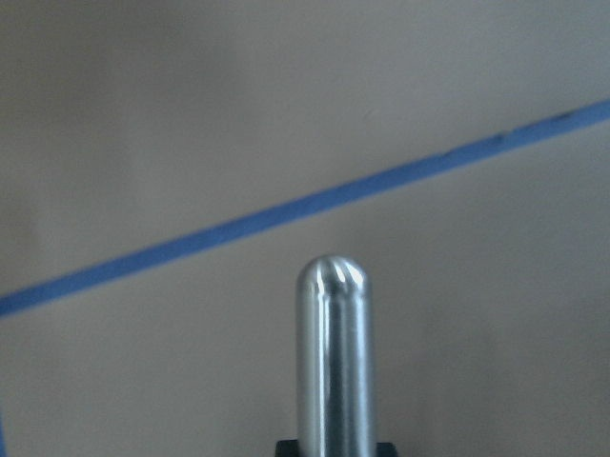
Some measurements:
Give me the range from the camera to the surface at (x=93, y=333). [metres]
0.244 m

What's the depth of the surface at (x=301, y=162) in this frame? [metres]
0.261 m

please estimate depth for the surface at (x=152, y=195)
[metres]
0.259 m

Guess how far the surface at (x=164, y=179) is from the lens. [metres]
0.260 m

